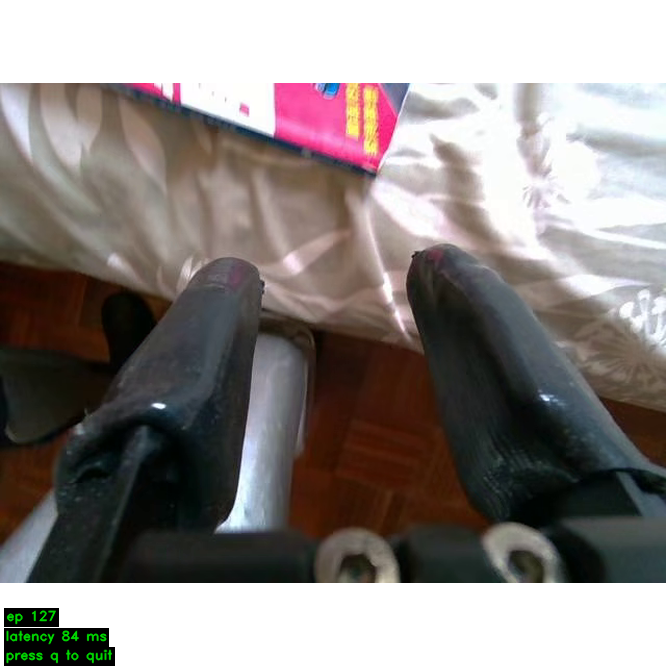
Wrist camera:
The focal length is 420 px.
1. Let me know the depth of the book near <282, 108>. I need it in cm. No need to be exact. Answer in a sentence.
The estimated depth of the book near <282, 108> from the camera is 20 centimeters.
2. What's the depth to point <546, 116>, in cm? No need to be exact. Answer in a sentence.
By my estimate, point <546, 116> is 21 centimeters from the camera.
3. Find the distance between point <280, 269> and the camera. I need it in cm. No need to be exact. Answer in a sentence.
The camera sees point <280, 269> at a depth of 25 centimeters.
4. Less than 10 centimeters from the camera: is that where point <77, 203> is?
nope
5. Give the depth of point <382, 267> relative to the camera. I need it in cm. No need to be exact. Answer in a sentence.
In camera coordinates, point <382, 267> has a depth of 24 centimeters.
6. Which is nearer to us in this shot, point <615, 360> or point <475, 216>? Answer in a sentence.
Of point <615, 360> and point <475, 216>, the shallower in depth is point <475, 216>.
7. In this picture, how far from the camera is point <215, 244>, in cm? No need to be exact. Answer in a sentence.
Point <215, 244> lies at roughly 25 centimeters from the camera.
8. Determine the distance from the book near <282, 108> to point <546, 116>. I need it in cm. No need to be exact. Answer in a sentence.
The segment joining the book near <282, 108> and point <546, 116> has a length of 14 centimeters.
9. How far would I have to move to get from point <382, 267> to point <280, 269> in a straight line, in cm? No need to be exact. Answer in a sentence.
Taking depth into account, point <382, 267> and point <280, 269> are 6 centimeters apart.
